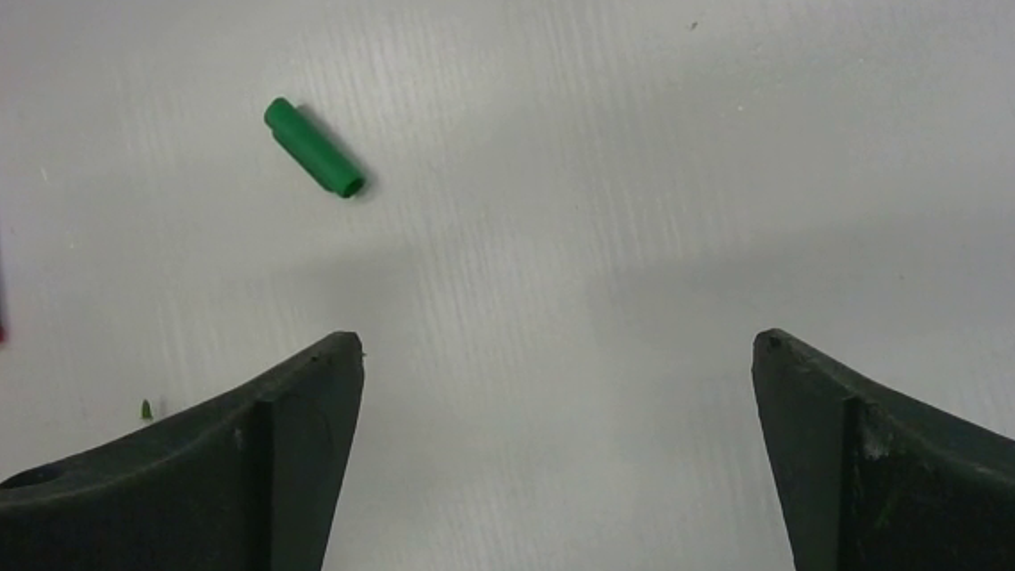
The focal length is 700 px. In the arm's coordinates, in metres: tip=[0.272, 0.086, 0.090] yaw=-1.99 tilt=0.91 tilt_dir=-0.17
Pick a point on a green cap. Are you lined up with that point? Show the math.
Green cap: at (293, 129)
Where the gripper would land, going straight down: (630, 316)
Offset right in the picture ≈ -0.116 m
Offset up in the picture ≈ 0.063 m
Picture right, in the arm's axes = (cos(yaw), sin(yaw)) = (cos(-1.99), sin(-1.99)) = (-0.407, -0.913)
Picture up, in the arm's axes = (-sin(yaw), cos(yaw)) = (0.913, -0.407)
Move = offset right · picture right + offset up · picture up = -0.116 · (-0.407, -0.913) + 0.063 · (0.913, -0.407) = (0.105, 0.080) m
Goal = tip + move = (0.272, 0.086) + (0.105, 0.080) = (0.377, 0.166) m
Distance to move = √(0.105² + 0.080²) = 0.132 m
Lined up (within 0.02 m)? 0.132 ≥ 0.02, so no
